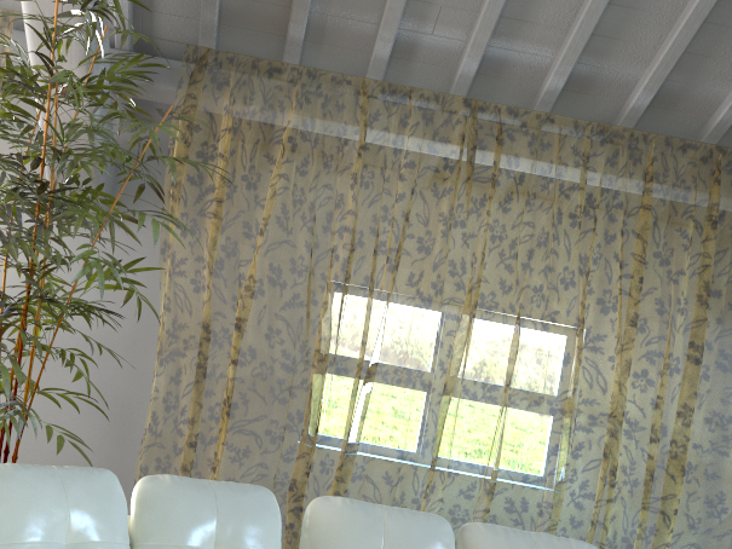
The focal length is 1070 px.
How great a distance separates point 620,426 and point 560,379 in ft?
11.9

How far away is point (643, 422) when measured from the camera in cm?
1062

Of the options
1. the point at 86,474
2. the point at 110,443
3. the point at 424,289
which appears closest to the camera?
the point at 86,474

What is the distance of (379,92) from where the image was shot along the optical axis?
448 inches

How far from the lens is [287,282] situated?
11.3 meters

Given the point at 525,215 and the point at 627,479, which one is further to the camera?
the point at 525,215

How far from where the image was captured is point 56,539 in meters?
2.82

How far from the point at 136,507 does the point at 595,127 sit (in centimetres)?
873

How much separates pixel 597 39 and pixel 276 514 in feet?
9.43

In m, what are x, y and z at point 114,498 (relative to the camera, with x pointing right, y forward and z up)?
(-0.72, 3.02, -0.64)

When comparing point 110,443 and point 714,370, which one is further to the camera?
point 714,370

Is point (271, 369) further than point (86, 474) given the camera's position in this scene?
Yes

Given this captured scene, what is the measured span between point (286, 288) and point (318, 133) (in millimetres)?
1734

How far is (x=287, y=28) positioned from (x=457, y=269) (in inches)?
238

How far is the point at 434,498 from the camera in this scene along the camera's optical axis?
1029cm

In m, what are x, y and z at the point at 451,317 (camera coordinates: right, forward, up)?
(0.87, 11.05, -0.44)

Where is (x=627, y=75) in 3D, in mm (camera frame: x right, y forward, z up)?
(1248, 5266, 957)

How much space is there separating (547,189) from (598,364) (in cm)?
179

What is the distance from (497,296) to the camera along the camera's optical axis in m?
11.0

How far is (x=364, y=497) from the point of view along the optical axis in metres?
10.5

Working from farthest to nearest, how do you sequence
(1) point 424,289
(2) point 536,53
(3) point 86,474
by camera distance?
1. (1) point 424,289
2. (2) point 536,53
3. (3) point 86,474

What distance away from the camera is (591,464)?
1054cm

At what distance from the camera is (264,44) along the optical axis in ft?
17.5
